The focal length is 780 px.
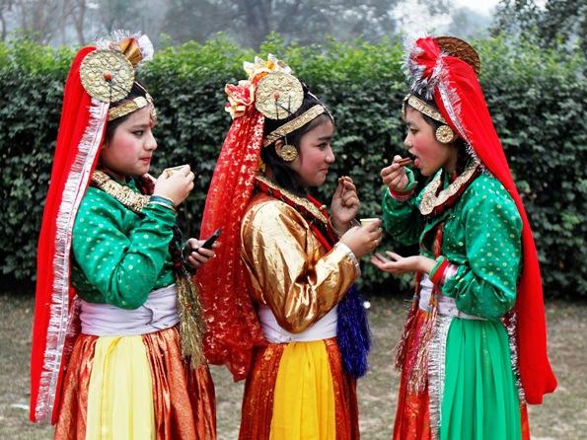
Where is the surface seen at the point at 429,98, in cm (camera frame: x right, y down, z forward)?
(49, -44, 278)

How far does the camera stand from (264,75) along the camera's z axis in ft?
9.21

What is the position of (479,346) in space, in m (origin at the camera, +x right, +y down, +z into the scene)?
(0.66, 0.45, 2.75)

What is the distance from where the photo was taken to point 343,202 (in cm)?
300

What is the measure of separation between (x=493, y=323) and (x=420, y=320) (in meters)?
0.30

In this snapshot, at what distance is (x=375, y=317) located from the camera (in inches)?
292

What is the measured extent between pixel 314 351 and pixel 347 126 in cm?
457

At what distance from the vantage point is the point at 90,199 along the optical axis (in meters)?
2.50

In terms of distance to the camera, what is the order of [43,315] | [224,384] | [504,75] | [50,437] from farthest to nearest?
[504,75]
[224,384]
[50,437]
[43,315]

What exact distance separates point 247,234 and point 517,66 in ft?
17.9

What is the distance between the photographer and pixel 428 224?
116 inches

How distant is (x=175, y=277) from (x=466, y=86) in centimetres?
122

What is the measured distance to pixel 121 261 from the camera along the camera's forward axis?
241 centimetres

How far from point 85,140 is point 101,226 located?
0.29 m

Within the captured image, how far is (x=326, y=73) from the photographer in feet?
23.5

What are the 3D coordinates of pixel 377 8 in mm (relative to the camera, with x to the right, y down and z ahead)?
(1644, -4148, 15249)

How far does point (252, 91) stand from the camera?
280cm

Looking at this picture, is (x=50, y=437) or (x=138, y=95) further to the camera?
(x=50, y=437)

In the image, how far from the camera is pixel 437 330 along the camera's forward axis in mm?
2826

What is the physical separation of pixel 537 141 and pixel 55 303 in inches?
231

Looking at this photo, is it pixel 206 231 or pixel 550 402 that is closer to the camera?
pixel 206 231

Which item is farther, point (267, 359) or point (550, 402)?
point (550, 402)

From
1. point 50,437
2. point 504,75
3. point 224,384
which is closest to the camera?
point 50,437
